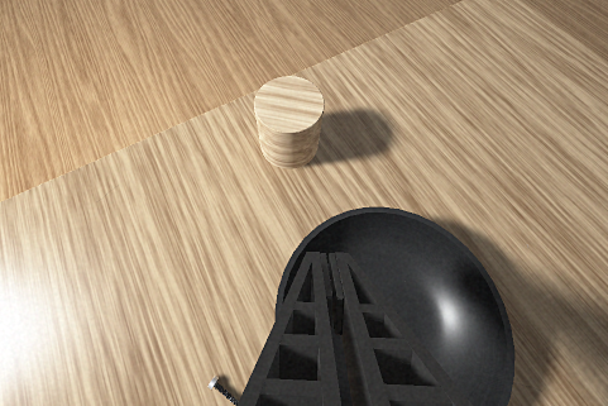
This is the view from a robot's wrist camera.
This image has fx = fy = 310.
**Question:** How deep is the bowl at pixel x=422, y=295 relative to the fingertips, in the gripper's pointing direction?
**Answer:** Approx. 5.7 cm.

**Question:** How deep is the cylinder relative to the fingertips, in the gripper's pointing direction?
**Answer:** Approx. 7.9 cm.

**Question:** How deep is the bolt relative to the fingertips, in the gripper's pointing direction?
**Answer:** Approx. 2.7 cm.

**Question:** How deep is the spot at pixel x=386, y=229 relative to the fingertips, in the gripper's pointing direction?
**Answer:** Approx. 6.7 cm.

**Question:** How deep is the spot at pixel x=474, y=356 relative to the fingertips, in the gripper's pointing direction?
**Answer:** Approx. 3.1 cm.

**Question:** How deep is the spot at pixel x=487, y=6 relative to the fingertips, in the gripper's pointing direction?
**Answer:** Approx. 21.7 cm.

